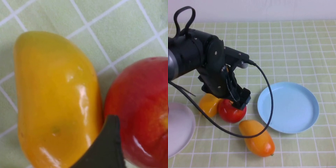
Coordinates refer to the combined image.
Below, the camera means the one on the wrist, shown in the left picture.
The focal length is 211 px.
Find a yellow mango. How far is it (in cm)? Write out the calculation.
Position in the image: (53, 98)
Endpoints: (18, 101), (100, 96)
Size in pixels = √((100 − 18)² + (101 − 96)²) = 82 px
True size ≈ 5.9 cm
Distance from the camera = focal length × true size / size in pixels = 211 × 5.9 / 82 = 15.2 cm
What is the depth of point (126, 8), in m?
0.183
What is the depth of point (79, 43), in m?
0.187
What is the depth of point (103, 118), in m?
0.164
